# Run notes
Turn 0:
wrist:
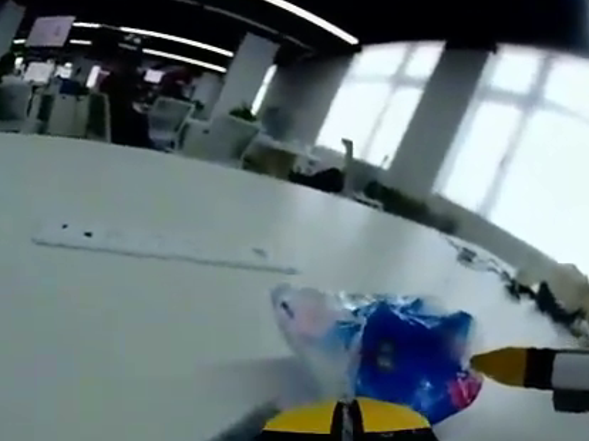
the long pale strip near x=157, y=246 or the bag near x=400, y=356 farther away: the long pale strip
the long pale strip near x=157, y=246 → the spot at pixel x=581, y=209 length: 234 centimeters
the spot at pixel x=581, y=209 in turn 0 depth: 137 centimeters
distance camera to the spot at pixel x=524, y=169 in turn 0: 182 centimeters
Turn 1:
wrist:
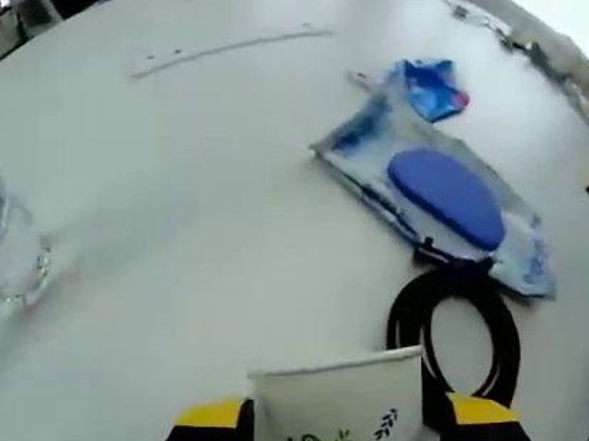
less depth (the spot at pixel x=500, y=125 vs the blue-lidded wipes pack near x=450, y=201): the blue-lidded wipes pack near x=450, y=201
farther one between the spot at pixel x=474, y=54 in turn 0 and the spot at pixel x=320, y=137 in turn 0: the spot at pixel x=320, y=137 in turn 0
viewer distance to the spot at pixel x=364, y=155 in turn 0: 342 centimeters
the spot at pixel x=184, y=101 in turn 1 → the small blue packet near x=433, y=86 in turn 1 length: 27 centimeters
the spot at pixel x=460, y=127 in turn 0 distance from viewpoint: 240 centimeters
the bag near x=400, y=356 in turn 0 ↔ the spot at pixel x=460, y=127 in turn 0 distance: 284 centimeters
